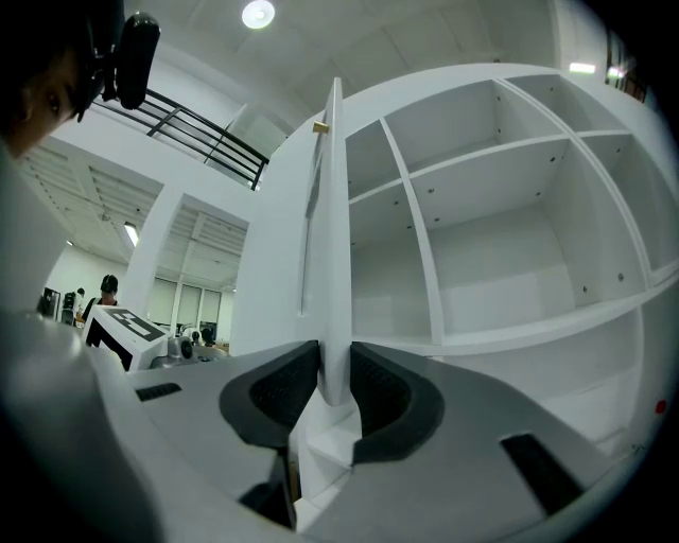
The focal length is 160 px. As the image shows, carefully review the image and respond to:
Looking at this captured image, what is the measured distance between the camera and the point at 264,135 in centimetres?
301.6

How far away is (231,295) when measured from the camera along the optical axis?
557.0 cm

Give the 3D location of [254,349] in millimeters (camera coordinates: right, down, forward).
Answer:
(-566, 556, 944)

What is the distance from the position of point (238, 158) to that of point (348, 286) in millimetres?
2704

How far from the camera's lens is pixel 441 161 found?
0.478 m

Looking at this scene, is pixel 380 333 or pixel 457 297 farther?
pixel 380 333

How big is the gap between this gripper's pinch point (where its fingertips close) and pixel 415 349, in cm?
15.8

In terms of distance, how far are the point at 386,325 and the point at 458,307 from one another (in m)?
0.212

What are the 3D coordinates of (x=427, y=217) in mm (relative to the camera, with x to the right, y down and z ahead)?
(244, -135, 398)

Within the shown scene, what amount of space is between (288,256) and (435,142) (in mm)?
914

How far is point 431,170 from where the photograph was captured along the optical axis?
0.260 meters

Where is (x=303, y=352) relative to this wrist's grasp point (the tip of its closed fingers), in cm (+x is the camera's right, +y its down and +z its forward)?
(-1.5, 0.2, -1.2)

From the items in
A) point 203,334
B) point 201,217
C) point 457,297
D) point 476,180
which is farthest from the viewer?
point 203,334

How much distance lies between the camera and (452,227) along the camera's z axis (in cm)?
42.2

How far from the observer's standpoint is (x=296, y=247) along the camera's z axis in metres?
0.915

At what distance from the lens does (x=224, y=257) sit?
2767 millimetres

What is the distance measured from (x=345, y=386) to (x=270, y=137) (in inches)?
185.88

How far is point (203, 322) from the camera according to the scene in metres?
4.626

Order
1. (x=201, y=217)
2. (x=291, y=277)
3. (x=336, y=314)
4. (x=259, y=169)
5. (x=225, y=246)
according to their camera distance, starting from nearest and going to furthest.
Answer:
1. (x=336, y=314)
2. (x=291, y=277)
3. (x=201, y=217)
4. (x=259, y=169)
5. (x=225, y=246)

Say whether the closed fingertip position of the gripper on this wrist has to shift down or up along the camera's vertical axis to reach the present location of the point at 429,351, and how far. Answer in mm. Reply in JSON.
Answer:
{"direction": "down", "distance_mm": 62}

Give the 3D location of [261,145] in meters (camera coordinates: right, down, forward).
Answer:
(-1.912, -3.036, 3.228)

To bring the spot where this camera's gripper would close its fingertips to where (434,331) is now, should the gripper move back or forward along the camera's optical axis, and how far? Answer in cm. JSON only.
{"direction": "forward", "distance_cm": 8.3}

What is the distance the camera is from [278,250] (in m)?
1.040

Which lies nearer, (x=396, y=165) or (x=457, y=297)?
(x=457, y=297)

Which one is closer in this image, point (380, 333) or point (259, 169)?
point (380, 333)

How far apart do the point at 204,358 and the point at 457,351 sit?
96.4 centimetres

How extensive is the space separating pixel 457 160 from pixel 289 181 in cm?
135.2
